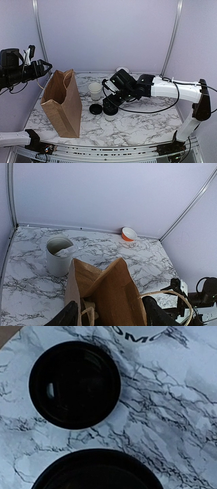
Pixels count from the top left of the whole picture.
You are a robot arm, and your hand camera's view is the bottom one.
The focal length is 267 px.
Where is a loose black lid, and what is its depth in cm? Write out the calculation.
Position in the image: (74, 384)
Opposite edges: (28, 385), (120, 385)
Size in pixels = 120 - 28 = 92 px
Physical size ≈ 9.1 cm
Distance from the camera = focal length · physical size / size in pixels = 267 · 9.1 / 92 = 26.4 cm
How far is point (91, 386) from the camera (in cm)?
27.1
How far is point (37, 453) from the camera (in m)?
0.266
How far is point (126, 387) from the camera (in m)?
0.280
